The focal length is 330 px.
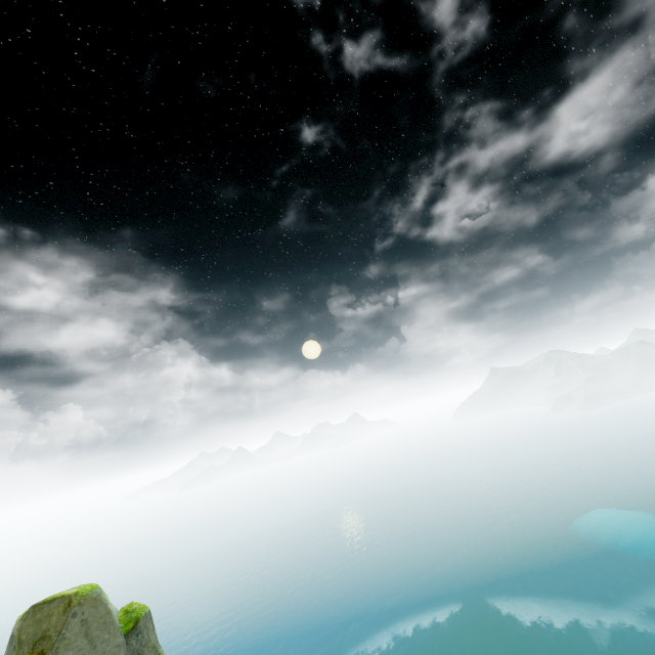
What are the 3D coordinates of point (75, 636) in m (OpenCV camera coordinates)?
(-6.90, 8.44, 8.95)

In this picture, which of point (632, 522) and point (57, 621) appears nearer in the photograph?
point (57, 621)

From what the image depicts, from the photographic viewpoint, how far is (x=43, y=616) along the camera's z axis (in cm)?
905

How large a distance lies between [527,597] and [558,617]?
798 centimetres

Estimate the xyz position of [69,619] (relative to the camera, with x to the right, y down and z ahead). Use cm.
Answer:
(-714, 807, 905)

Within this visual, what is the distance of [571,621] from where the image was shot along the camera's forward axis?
5841 cm

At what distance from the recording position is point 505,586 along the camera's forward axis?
74.0 meters

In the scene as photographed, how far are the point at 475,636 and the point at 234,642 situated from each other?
55.5 meters

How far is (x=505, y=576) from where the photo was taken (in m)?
76.6

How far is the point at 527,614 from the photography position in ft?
209

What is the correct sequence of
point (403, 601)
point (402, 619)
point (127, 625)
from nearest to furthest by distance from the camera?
point (127, 625)
point (402, 619)
point (403, 601)

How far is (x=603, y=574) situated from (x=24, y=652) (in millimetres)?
96132

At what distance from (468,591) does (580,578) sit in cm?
2405

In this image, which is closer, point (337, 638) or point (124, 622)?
point (124, 622)

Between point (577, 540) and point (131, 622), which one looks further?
point (577, 540)

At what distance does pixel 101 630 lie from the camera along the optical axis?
370 inches

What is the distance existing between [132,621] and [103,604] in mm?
1268

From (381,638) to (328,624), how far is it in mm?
14270

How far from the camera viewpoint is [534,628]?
196ft

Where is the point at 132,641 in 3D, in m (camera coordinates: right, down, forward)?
(-5.96, 9.59, 10.02)

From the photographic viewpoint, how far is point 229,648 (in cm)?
7669

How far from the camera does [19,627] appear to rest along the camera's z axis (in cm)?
889

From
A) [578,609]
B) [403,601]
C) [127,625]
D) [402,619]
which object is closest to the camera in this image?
[127,625]
